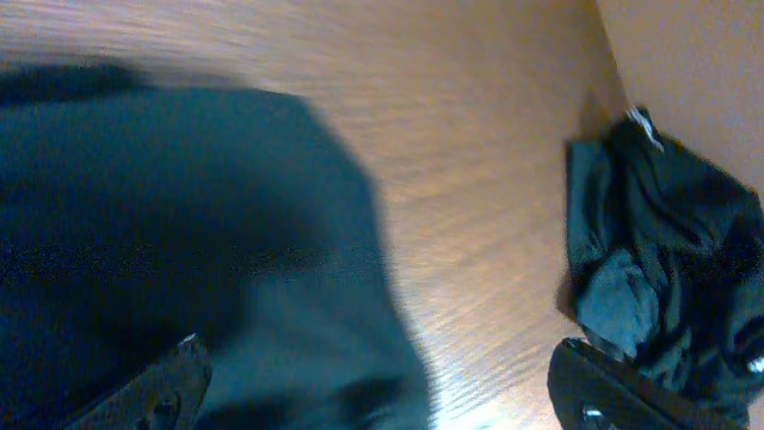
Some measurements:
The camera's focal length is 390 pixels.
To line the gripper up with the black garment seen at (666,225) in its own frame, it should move 9.1 inches to the right and 2.6 inches down.
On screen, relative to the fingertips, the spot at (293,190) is higher.
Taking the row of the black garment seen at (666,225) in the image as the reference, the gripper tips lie below it.
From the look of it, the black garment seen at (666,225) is 12.1 inches from the camera.
